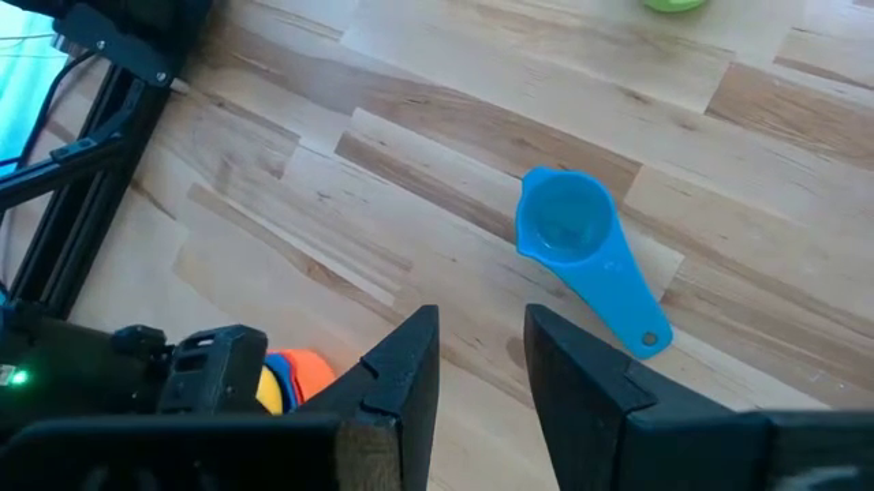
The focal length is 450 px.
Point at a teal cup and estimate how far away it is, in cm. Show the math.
Location: (574, 232)
Opposite edges: (521, 183), (664, 312)
Apparent size = √((664 - 521)² + (312 - 183)²) = 193 px
Physical size ≈ 11.9 cm
Distance = focal length · physical size / apparent size = 450 · 11.9 / 193 = 27.7 cm
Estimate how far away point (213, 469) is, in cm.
3.6
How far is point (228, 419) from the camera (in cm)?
3.5
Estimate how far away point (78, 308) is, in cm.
47.4
